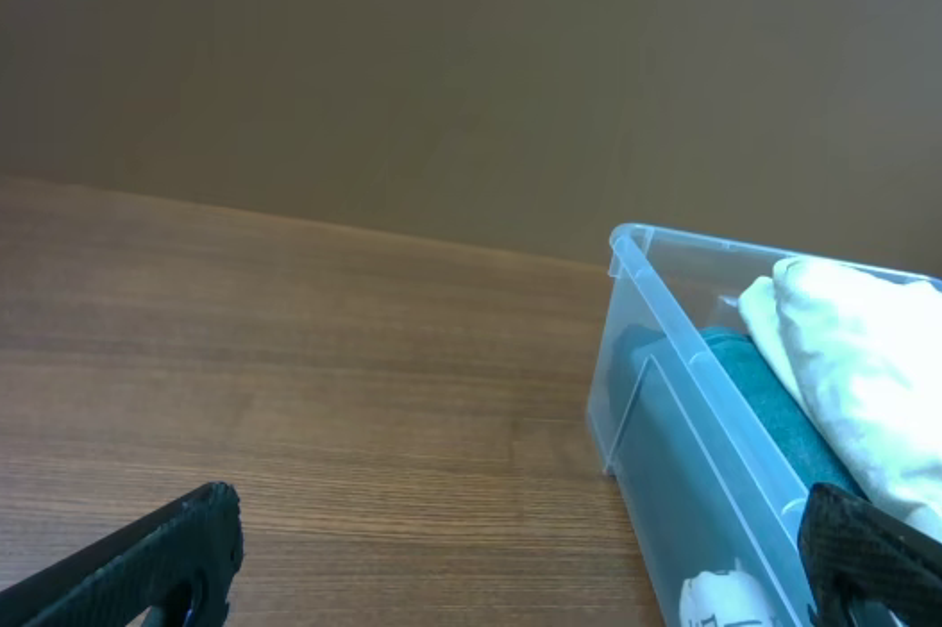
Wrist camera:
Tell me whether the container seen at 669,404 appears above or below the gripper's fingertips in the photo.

Above

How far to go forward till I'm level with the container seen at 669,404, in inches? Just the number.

6.6

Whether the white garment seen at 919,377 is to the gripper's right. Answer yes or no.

Yes

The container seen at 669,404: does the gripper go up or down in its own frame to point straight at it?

down

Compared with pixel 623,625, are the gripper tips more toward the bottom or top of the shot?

Top

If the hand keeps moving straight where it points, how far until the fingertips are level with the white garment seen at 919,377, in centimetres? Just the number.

14.2

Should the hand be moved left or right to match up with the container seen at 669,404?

right

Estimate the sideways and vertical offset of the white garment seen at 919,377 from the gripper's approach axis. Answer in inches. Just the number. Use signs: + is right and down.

[6.8, 2.6]

